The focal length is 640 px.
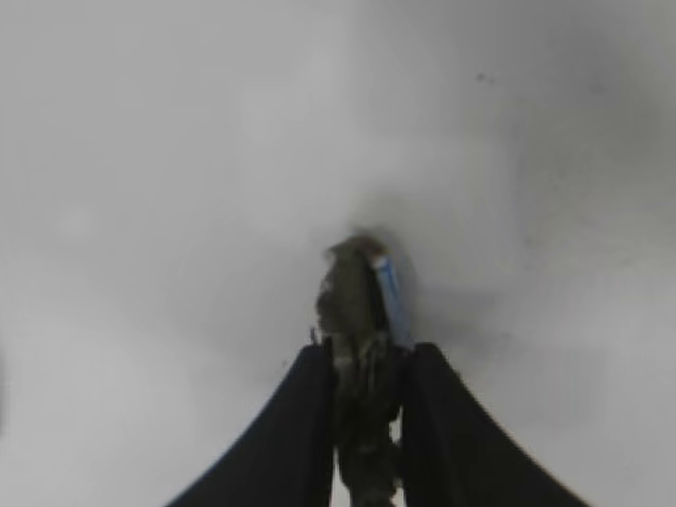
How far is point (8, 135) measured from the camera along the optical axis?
11.6 cm

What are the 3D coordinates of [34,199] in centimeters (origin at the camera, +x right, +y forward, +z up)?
(-5.5, 12.1, 1.0)

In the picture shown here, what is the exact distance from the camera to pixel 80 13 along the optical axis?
0.341ft

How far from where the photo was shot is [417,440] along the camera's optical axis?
0.329 ft

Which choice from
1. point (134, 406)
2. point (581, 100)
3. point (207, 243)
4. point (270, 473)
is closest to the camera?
point (270, 473)

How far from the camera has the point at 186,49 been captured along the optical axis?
4.12 inches

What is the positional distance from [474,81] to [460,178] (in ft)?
0.055

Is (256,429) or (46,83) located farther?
(46,83)

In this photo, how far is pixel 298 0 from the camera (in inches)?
3.90

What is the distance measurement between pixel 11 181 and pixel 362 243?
0.212 feet

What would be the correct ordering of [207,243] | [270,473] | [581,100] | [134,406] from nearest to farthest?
[270,473]
[581,100]
[207,243]
[134,406]

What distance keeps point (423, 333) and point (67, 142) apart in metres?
0.074

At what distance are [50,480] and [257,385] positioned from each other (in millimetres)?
60

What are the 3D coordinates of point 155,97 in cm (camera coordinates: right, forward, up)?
(-3.1, 10.9, 2.6)

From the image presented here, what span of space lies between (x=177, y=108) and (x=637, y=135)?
7.7 cm

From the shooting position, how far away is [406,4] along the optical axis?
98 mm

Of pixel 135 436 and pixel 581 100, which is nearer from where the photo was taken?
pixel 581 100

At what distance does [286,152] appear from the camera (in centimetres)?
11.1

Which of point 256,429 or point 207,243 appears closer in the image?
point 256,429

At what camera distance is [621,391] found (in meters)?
0.128

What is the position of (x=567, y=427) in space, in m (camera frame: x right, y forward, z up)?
(0.048, 0.133, -0.036)

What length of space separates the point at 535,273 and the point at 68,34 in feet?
0.294

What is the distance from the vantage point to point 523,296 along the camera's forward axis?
0.393 ft
